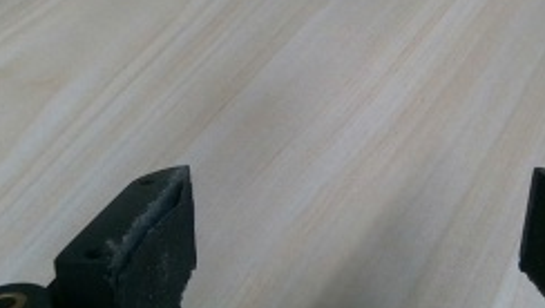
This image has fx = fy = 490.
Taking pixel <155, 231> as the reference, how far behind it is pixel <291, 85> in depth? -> Close to 9 cm.
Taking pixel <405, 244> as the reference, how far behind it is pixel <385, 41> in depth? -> Close to 4 cm.
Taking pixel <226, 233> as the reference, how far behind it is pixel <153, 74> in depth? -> Close to 3 cm.
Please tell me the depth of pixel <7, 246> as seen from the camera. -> It's about 14 cm away.
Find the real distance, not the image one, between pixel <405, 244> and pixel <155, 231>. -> Around 9 cm.
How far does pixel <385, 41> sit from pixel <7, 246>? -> About 14 cm apart.
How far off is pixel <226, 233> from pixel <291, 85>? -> They're about 6 cm apart.
